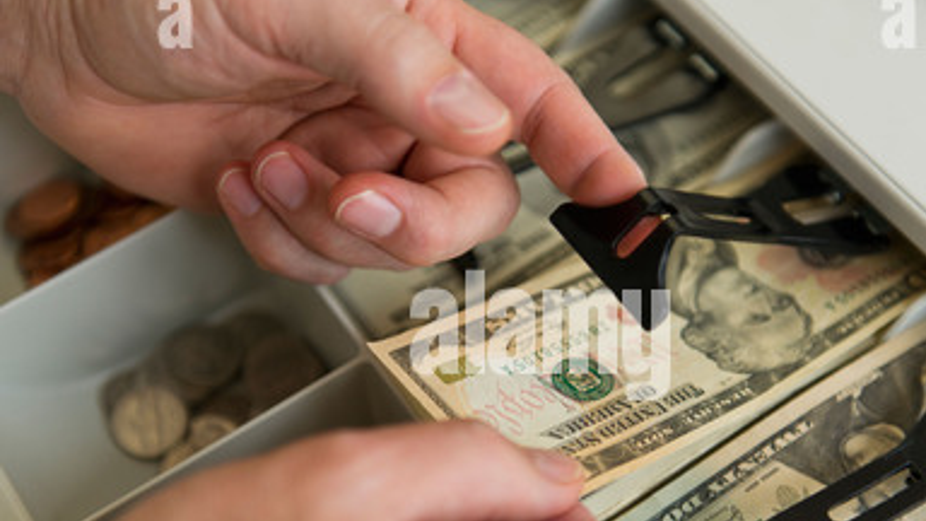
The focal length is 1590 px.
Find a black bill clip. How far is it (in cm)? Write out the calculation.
Pixel: (748, 220)
Edge pixels: (575, 249), (871, 211)
Span in the image = √((871 - 575)² + (249 - 211)²) = 298 px
Real span ≈ 7.4 cm
Depth = focal length × real span / span in the image = 1590 × 7.4 / 298 = 39.5 cm
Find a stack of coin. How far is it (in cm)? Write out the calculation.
Pixel: (206, 387)
Edge pixels: (112, 430), (305, 341)
Span in the image = √((305 - 112)² + (430 - 341)²) = 213 px
Real span ≈ 6.0 cm
Depth = focal length × real span / span in the image = 1590 × 6.0 / 213 = 44.8 cm
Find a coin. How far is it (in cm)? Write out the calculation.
Pixel: (203, 358)
Edge pixels: (162, 353), (239, 360)
Span in the image = √((239 - 162)² + (360 - 353)²) = 77 px
Real span ≈ 2.2 cm
Depth = focal length × real span / span in the image = 1590 × 2.2 / 77 = 45.4 cm
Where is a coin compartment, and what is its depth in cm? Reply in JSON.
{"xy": [276, 432], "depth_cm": 41.5}
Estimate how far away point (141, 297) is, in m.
0.443
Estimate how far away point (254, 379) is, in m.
0.452
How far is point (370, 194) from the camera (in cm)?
36.8
